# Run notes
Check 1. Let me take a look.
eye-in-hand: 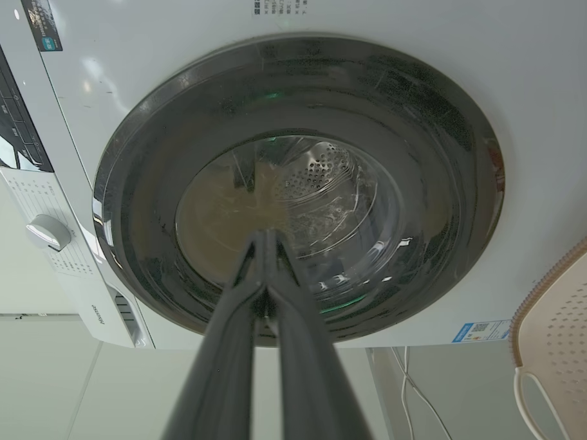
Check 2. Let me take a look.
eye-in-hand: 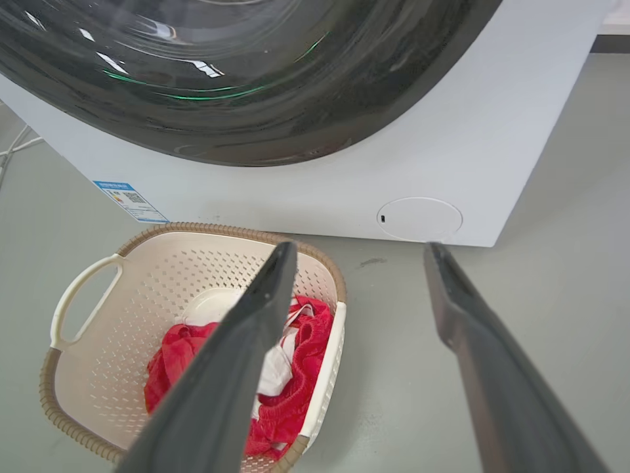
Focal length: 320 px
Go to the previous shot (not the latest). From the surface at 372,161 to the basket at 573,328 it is 40.7 cm.
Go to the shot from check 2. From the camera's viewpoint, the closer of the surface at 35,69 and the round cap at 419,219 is the surface at 35,69.
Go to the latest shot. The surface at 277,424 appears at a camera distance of 35.8 cm.
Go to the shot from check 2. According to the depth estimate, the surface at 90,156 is 48.7 cm from the camera.
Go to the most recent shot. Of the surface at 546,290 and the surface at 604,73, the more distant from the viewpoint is the surface at 604,73.
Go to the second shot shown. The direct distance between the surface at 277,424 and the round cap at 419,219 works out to 30.2 cm.
